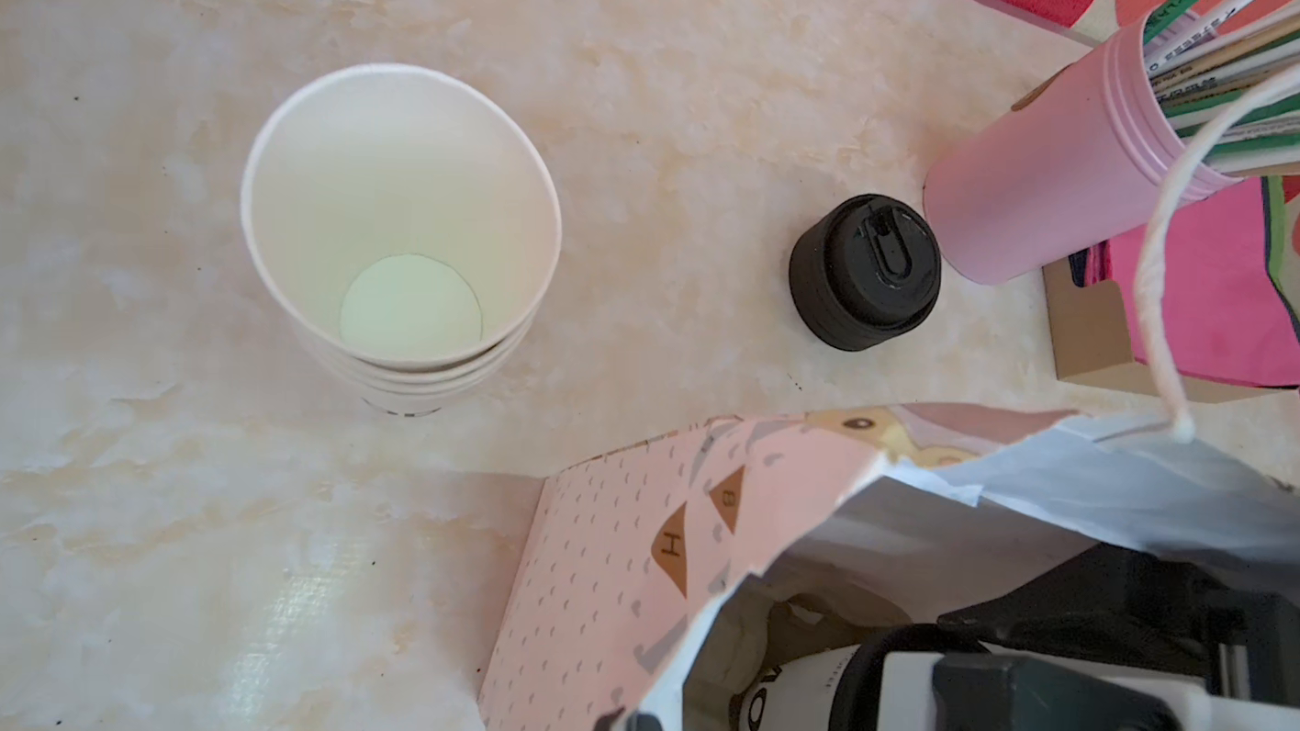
Edge to edge, the spare lid spans 3.7 in.
The estimated depth of the spare lid from the camera is 14.8 in.
